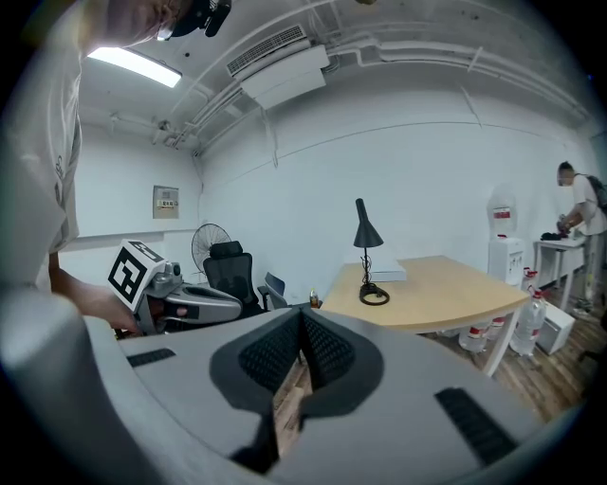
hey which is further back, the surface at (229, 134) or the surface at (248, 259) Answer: The farther one is the surface at (229, 134).
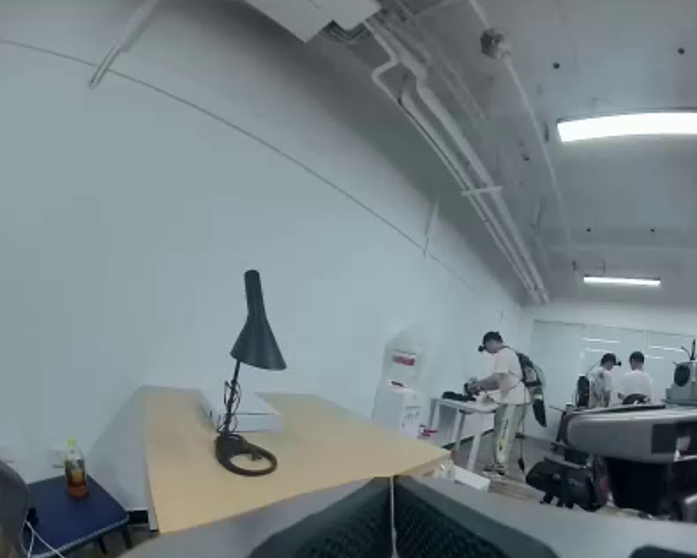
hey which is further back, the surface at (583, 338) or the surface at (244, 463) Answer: The farther one is the surface at (583, 338).
